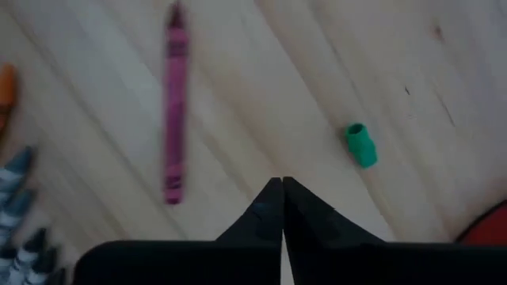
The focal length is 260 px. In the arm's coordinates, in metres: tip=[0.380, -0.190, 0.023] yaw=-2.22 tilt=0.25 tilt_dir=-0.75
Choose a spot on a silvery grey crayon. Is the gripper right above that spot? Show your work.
Silvery grey crayon: at (14, 210)
Spot straight below the gripper: (276, 174)
Gap right in the picture: about -0.130 m
Gap up in the picture: about -0.017 m
Picture right, in the arm's axes = (cos(yaw), sin(yaw)) = (cos(-2.22), sin(-2.22)) = (-0.605, -0.797)
Picture up, in the arm's axes = (-sin(yaw), cos(yaw)) = (0.797, -0.605)
Move = gap right * picture right + gap up * picture up = -0.130 * (-0.605, -0.797) + (-0.017) * (0.797, -0.605) = (0.065, 0.114) m
Target = tip + move = (0.380, -0.190) + (0.065, 0.114) = (0.445, -0.076) m
Length of the move = sqrt(0.065^2 + 0.114^2) = 0.131 m
Lined up (within 0.02 m)? 0.131 >= 0.02, so no
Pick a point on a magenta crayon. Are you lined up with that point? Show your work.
Magenta crayon: at (177, 54)
Spot straight below the gripper: (276, 174)
Gap right in the picture: about -0.048 m
Gap up in the picture: about 0.058 m
Picture right, in the arm's axes = (cos(yaw), sin(yaw)) = (cos(-2.22), sin(-2.22)) = (-0.605, -0.797)
Picture up, in the arm's axes = (-sin(yaw), cos(yaw)) = (0.797, -0.605)
Move = gap right * picture right + gap up * picture up = -0.048 * (-0.605, -0.797) + 0.058 * (0.797, -0.605) = (0.075, 0.003) m
Target = tip + move = (0.380, -0.190) + (0.075, 0.003) = (0.455, -0.187) m
Length of the move = sqrt(0.075^2 + 0.003^2) = 0.075 m
Lined up (within 0.02 m)? 0.075 >= 0.02, so no
